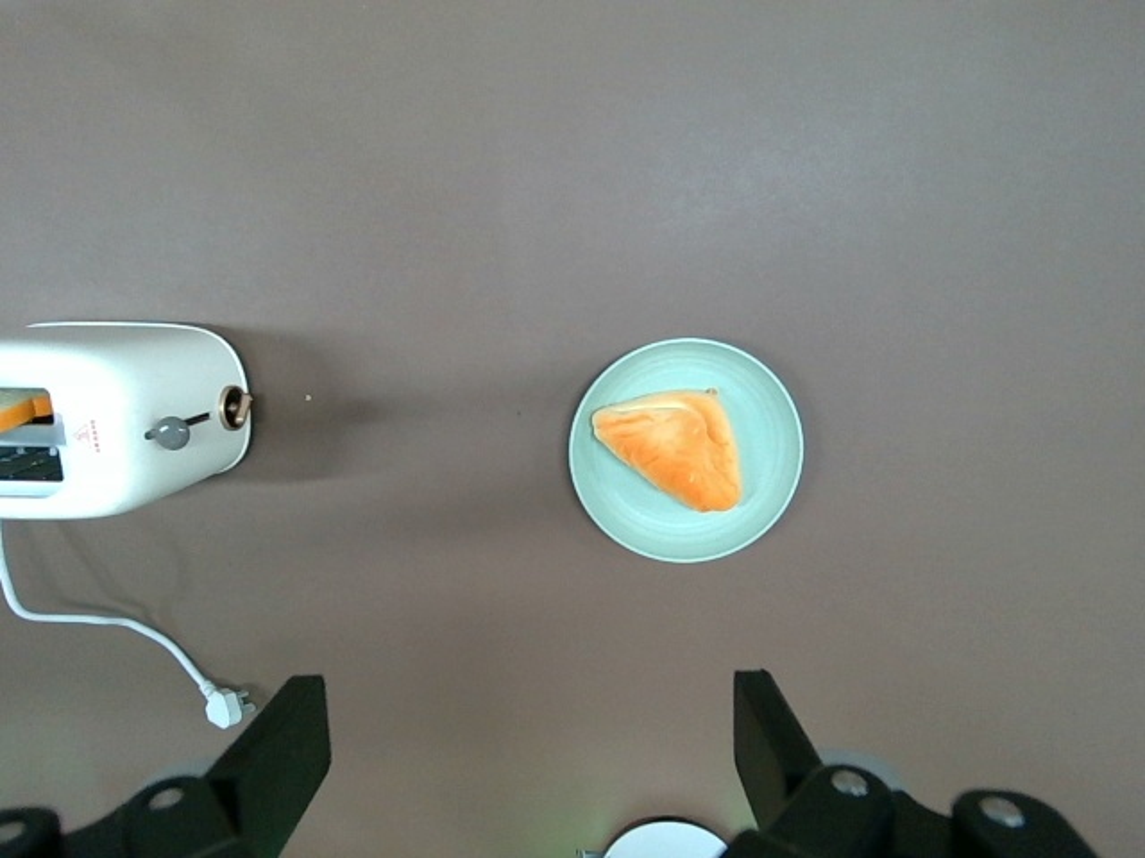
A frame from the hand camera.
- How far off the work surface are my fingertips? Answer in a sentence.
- The tips are 46.1 cm up.
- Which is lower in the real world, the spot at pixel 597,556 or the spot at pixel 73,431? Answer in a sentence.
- The spot at pixel 597,556 is lower.
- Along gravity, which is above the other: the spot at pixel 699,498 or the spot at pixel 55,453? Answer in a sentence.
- The spot at pixel 55,453 is higher.
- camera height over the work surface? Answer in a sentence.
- It's 59.9 cm up.
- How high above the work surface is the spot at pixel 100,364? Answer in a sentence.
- It's 15.0 cm up.
